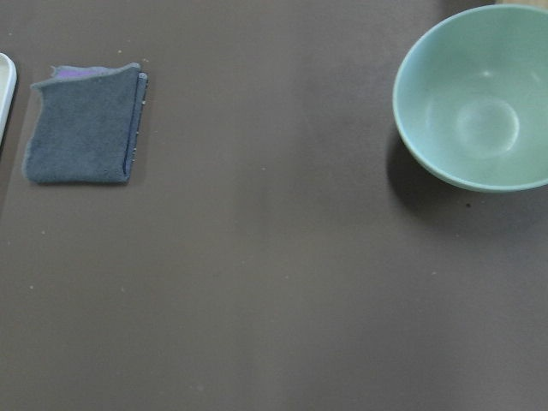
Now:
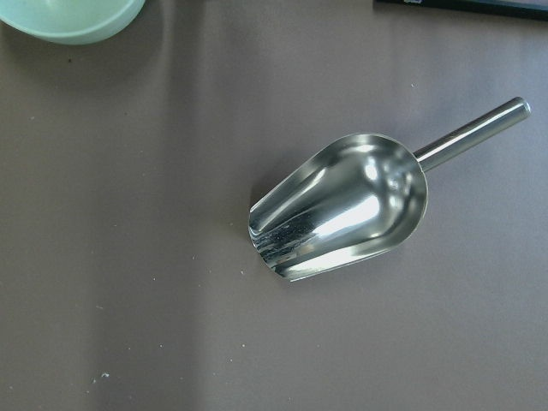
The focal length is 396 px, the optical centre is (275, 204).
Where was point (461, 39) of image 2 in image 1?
out of view
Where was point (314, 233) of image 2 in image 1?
out of view
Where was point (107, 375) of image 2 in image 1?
out of view
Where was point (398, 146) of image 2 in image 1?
out of view
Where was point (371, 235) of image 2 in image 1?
out of view
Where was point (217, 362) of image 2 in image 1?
out of view
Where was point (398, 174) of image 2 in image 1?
out of view
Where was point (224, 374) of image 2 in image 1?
out of view
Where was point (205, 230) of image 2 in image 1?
out of view
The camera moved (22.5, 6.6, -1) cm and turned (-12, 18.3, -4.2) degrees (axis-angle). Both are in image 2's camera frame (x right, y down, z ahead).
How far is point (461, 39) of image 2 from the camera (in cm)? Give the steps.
Match in image 1: out of view, so can't triangulate
Depth by eye ≈ 36.0 cm
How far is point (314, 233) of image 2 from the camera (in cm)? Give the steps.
Match in image 1: out of view, so can't triangulate
Depth by eye ≈ 32.7 cm
